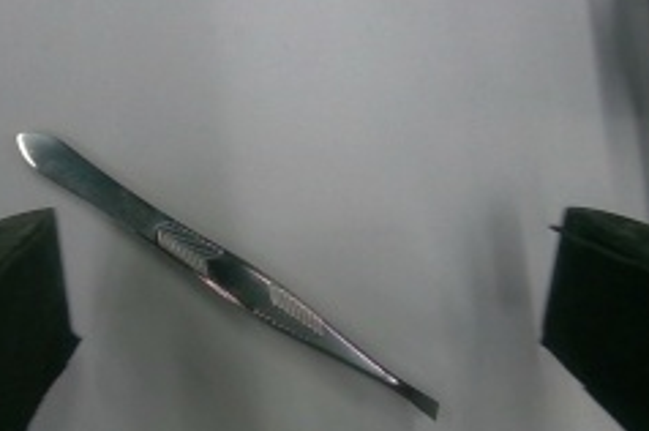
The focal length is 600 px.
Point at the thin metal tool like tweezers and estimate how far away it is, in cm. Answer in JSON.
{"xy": [238, 282], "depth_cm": 10.4}
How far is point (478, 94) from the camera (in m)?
0.11
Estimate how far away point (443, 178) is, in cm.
10.8
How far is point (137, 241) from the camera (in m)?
0.11
